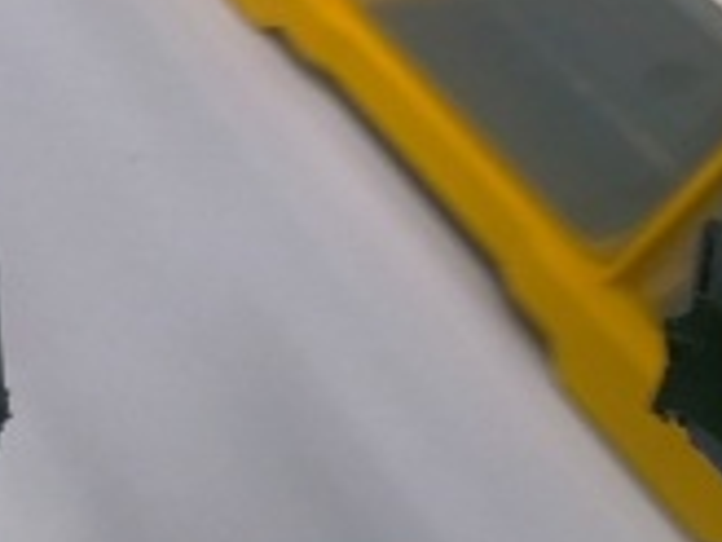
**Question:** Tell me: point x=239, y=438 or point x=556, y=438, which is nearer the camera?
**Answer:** Point x=239, y=438.

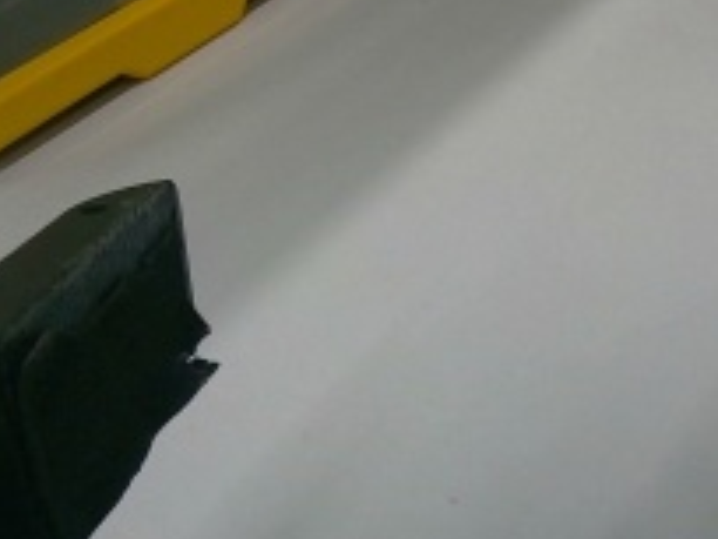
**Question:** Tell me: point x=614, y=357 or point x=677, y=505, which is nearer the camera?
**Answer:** Point x=677, y=505.

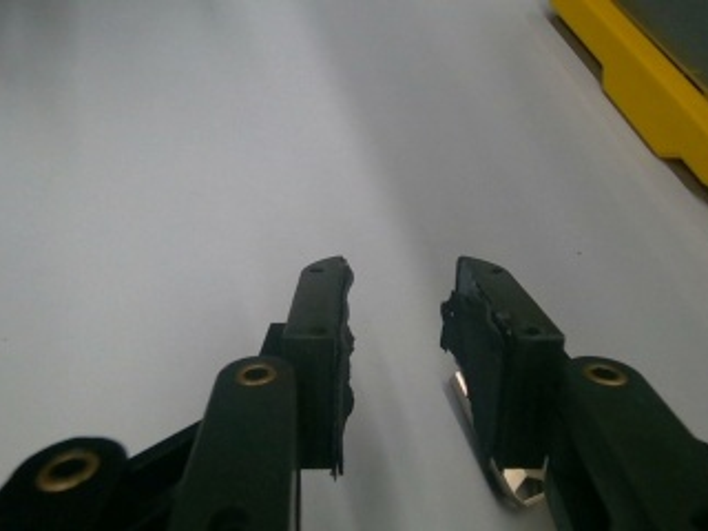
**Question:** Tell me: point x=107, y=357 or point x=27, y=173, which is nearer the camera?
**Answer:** Point x=107, y=357.

